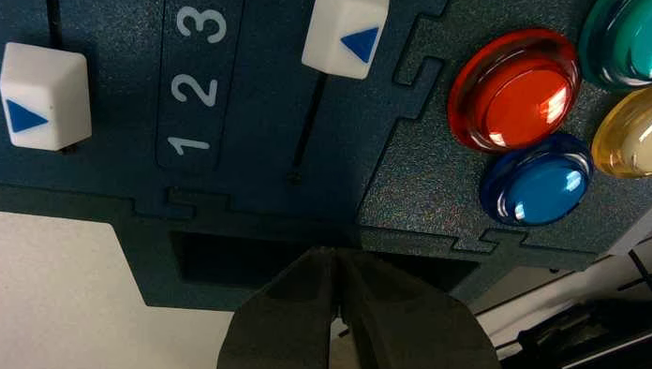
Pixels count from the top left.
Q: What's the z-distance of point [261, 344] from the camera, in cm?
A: 7.3 cm, roughly.
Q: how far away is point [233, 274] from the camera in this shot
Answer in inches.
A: Roughly 5.3 in from the viewpoint.
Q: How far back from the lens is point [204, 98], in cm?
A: Around 8.3 cm.
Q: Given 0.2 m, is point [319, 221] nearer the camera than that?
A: Yes.
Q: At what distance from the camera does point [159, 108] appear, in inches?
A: It's roughly 3.2 in from the lens.
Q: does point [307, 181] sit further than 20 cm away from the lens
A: No.
